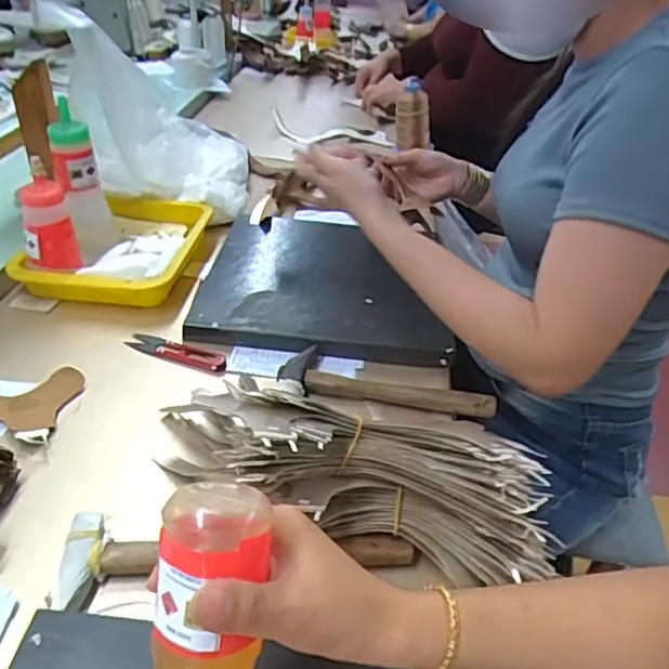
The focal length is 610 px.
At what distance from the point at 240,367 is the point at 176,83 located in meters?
1.02

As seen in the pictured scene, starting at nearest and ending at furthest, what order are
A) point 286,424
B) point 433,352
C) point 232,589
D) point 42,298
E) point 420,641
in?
point 232,589
point 420,641
point 286,424
point 433,352
point 42,298

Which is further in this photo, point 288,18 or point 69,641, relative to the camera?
point 288,18

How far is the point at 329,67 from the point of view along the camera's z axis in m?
1.71

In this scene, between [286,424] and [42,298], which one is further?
[42,298]

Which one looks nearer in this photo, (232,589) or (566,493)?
(232,589)

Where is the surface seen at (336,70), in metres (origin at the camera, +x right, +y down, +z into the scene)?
(0.004, -0.730, 1.699)

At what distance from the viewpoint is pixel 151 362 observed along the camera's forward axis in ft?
2.11

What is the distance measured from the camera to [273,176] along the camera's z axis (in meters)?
1.05

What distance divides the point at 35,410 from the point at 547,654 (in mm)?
461

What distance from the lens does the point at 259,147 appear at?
55.18 inches

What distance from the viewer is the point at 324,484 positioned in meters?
0.47

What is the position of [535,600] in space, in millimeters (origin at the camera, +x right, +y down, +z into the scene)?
(109, 144, 333)

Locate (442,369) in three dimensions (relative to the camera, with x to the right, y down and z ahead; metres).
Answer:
(0.116, 0.038, 0.660)

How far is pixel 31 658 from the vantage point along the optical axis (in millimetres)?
369

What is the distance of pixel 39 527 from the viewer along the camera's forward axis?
18.51 inches

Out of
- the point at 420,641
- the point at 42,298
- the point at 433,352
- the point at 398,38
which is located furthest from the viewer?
the point at 398,38

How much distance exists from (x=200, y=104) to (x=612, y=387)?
1.14 metres

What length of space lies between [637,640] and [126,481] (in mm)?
384

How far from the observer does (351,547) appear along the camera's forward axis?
0.46 meters

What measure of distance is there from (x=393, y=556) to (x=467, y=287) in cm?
24.4

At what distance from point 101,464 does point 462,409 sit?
0.34m

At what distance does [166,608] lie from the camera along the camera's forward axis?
27.2cm
